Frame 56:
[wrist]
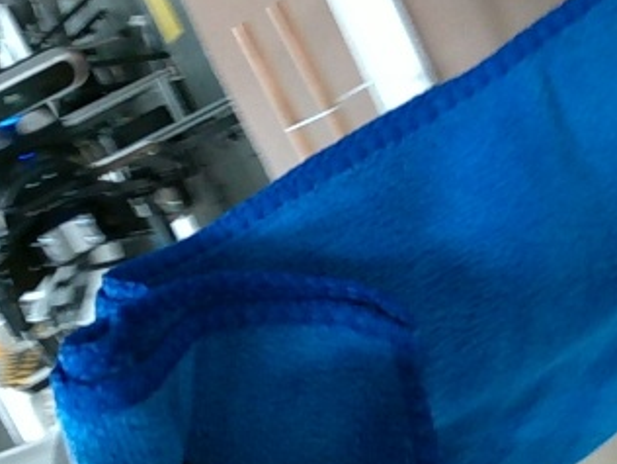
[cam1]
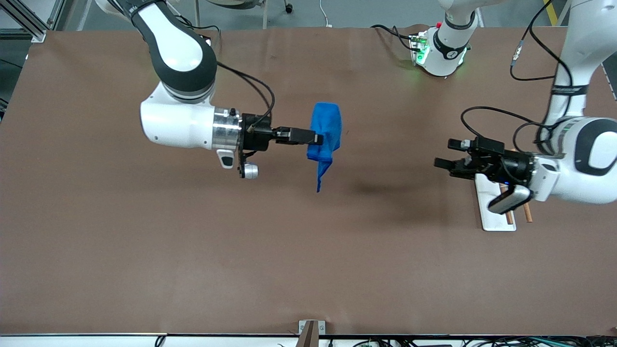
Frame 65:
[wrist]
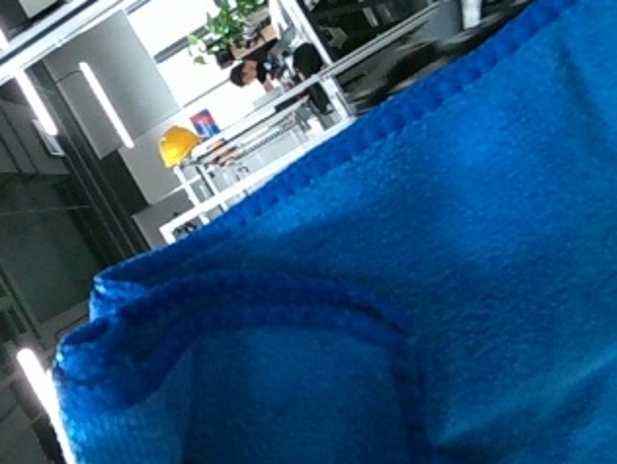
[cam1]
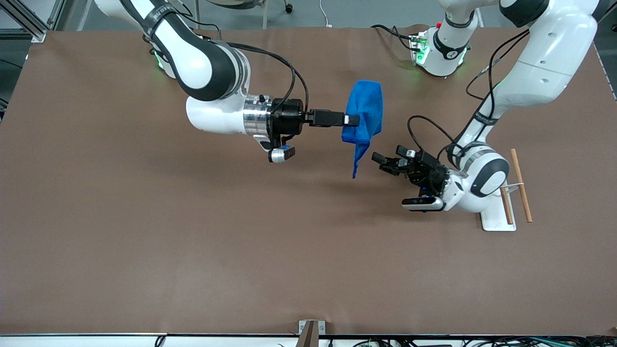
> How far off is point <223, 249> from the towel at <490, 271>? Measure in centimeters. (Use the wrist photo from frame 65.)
approx. 5.3 cm
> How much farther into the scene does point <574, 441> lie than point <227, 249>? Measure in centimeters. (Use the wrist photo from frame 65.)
approx. 2.9 cm
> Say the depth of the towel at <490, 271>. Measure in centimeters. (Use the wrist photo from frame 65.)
approx. 15.4 cm
